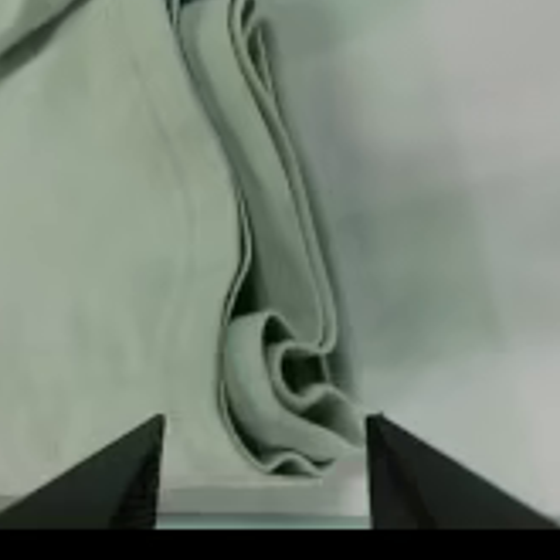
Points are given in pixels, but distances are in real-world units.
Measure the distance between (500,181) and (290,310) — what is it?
0.198ft

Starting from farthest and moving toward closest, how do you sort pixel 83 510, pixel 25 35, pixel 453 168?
1. pixel 25 35
2. pixel 453 168
3. pixel 83 510

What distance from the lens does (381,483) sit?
18.0 cm

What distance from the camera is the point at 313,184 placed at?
198 mm

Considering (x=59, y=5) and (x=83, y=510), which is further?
(x=59, y=5)

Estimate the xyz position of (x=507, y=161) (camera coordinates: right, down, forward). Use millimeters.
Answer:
(49, -26, 170)

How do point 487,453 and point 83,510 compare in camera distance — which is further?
point 487,453

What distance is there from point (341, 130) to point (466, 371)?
0.07 meters

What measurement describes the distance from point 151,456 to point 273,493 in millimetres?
64

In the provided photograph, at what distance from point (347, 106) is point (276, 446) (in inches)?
3.37

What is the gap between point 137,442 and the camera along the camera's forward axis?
0.17 metres

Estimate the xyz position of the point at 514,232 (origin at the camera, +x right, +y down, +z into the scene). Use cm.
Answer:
(5.1, -1.0, 17.2)

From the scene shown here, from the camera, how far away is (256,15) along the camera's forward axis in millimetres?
196

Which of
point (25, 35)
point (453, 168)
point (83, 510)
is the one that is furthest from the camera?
point (25, 35)

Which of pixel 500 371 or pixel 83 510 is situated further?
pixel 500 371

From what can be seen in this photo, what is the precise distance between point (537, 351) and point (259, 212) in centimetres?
7.4

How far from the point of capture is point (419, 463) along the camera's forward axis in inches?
6.38

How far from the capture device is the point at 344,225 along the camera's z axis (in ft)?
0.64

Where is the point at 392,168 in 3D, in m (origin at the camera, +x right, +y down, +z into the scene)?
(0.027, -0.027, 0.186)

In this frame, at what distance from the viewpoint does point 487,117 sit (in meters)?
0.17

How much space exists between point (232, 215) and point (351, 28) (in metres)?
0.05

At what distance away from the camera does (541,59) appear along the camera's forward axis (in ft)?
0.54

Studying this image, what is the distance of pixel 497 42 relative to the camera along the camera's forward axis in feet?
0.55
